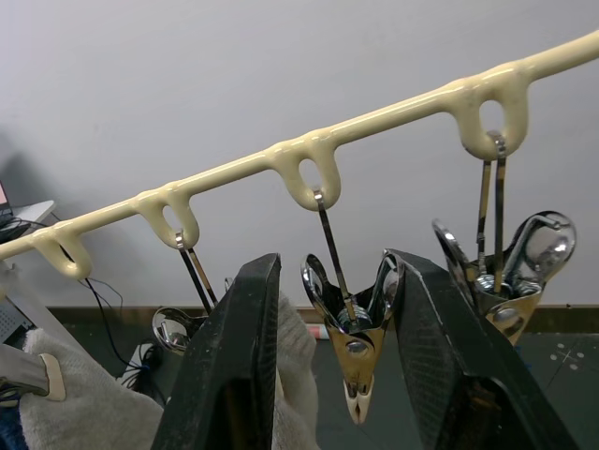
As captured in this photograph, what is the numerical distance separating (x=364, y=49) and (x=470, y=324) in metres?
0.72

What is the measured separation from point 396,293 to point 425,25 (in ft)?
2.29

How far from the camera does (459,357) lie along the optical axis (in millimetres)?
62

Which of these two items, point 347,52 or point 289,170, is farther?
point 347,52

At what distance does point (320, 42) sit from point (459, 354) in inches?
28.93

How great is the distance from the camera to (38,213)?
899 mm

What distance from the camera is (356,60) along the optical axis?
2.312 ft

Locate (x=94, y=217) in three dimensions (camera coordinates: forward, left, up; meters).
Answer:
(0.146, 0.083, 0.002)

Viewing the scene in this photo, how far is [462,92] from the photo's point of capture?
109 millimetres

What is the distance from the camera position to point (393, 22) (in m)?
0.66

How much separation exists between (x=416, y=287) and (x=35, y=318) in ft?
3.68

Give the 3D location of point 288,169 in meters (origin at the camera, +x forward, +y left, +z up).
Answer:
(0.130, 0.004, 0.019)

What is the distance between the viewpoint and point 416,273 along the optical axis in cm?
8.4

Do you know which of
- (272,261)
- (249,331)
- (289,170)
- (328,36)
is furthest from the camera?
(328,36)

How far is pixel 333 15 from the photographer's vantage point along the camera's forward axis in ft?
2.20

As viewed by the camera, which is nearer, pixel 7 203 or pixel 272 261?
pixel 272 261

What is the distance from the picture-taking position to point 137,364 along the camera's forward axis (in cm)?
110.0

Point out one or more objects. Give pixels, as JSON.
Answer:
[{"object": "bare metal clip", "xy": [351, 328]}]
